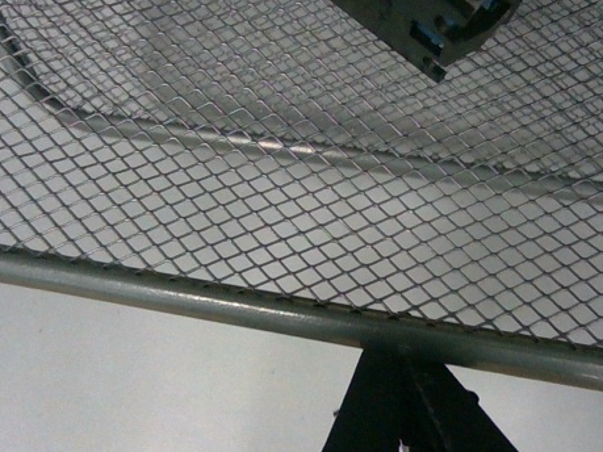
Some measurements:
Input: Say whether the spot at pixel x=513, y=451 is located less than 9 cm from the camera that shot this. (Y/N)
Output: Y
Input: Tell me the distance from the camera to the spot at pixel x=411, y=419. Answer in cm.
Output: The spot at pixel x=411, y=419 sits about 8.3 cm away.
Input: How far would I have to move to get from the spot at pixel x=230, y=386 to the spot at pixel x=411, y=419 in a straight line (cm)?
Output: About 11.3 cm apart.
